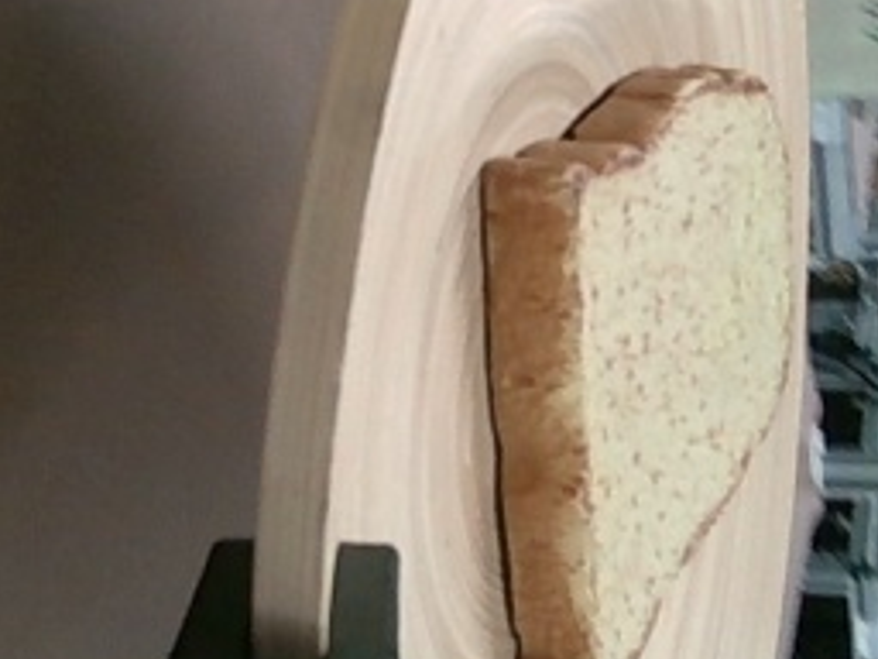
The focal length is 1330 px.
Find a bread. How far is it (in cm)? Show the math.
Pixel: (639, 272)
Opposite edges: (633, 76), (654, 611)
Size in the image = √((654 − 633)² + (611 − 76)²) = 535 px
Real size ≈ 10.6 cm
Distance from the camera = focal length × real size ÷ size in the image = 1330 × 10.6 ÷ 535 = 26.4 cm
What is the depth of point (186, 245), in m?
0.34
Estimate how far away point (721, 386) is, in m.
0.29
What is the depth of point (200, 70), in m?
0.35
